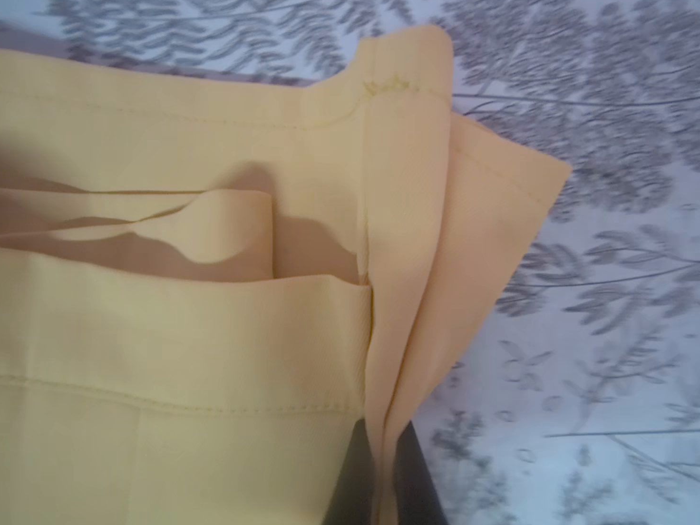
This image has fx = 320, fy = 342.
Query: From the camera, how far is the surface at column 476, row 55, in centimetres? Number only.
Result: 12.1
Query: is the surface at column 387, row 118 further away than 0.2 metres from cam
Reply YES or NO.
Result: NO.
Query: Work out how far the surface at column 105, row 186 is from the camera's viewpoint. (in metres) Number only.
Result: 0.114
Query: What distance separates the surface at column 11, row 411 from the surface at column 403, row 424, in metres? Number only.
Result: 0.105
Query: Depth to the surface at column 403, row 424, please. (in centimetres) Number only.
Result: 8.6
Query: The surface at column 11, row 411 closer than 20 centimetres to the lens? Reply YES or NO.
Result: YES.
